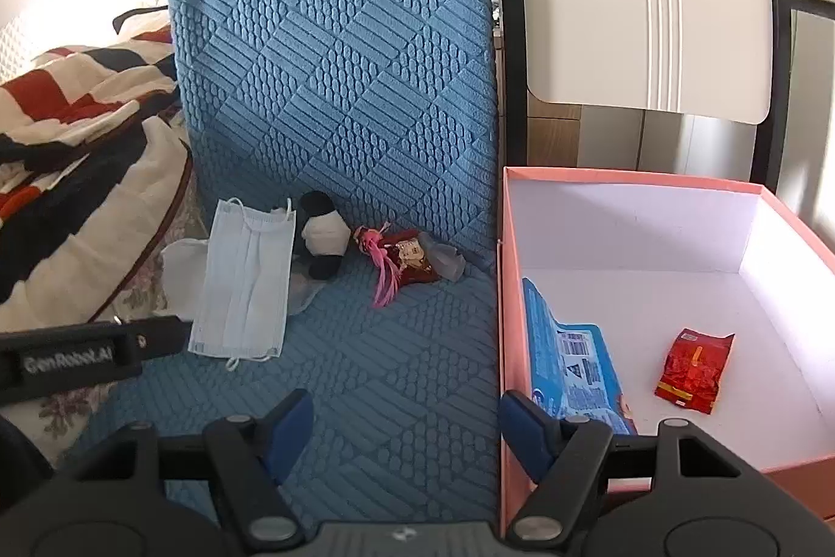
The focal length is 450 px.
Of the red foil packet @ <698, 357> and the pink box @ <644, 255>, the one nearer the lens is the red foil packet.
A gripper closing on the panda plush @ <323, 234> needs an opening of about six centimetres.
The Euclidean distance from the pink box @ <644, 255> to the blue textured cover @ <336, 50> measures thirty-nine centimetres.
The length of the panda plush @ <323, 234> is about ten centimetres.
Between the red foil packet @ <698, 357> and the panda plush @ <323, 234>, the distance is thirty-nine centimetres.
